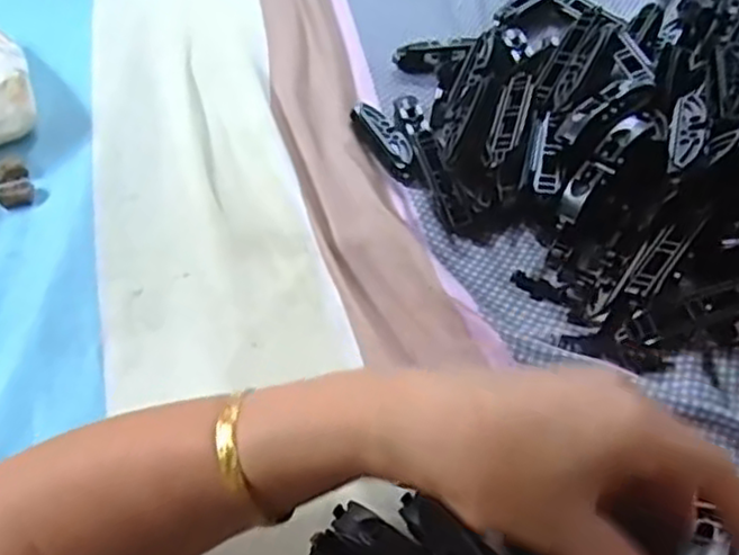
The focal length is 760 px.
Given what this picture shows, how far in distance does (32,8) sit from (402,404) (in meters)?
0.61

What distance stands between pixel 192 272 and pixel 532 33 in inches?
13.02

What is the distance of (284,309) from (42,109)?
28.3 cm

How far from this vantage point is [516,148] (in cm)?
46.5

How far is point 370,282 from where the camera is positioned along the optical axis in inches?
17.80

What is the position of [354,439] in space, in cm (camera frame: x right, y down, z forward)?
(-0.5, 5.6, 26.1)

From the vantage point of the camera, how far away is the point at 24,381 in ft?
1.42

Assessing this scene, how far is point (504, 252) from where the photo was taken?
0.47 meters

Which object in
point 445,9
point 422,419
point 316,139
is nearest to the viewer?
point 422,419

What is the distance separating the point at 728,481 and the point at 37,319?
0.39 meters

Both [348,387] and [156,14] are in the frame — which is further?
[156,14]

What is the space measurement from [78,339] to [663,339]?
333 millimetres

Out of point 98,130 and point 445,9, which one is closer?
point 98,130

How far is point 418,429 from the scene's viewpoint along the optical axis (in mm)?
253

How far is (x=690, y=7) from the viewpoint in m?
0.58

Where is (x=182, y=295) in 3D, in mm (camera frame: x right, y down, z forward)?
(-114, 11, 463)

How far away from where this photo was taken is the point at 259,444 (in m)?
0.28

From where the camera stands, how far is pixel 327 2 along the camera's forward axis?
0.66m

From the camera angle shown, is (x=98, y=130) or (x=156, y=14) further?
(x=156, y=14)

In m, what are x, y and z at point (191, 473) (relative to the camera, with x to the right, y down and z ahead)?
(-0.066, 0.072, 0.281)

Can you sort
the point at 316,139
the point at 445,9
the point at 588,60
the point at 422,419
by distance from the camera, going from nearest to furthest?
the point at 422,419
the point at 588,60
the point at 316,139
the point at 445,9

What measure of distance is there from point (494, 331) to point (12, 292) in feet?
0.99

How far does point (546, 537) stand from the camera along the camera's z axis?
254mm
